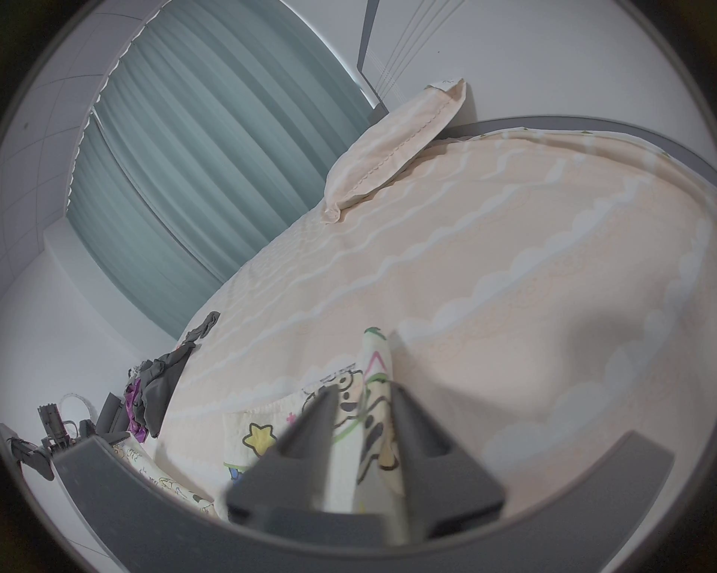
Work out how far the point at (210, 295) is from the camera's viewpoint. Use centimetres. about 158.1 centimetres
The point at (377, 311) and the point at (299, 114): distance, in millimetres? about 1374 millimetres
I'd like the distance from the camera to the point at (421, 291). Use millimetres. about 129 millimetres
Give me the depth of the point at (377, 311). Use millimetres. about 140 millimetres
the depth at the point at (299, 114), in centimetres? about 90.9 centimetres
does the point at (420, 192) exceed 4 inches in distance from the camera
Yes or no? yes
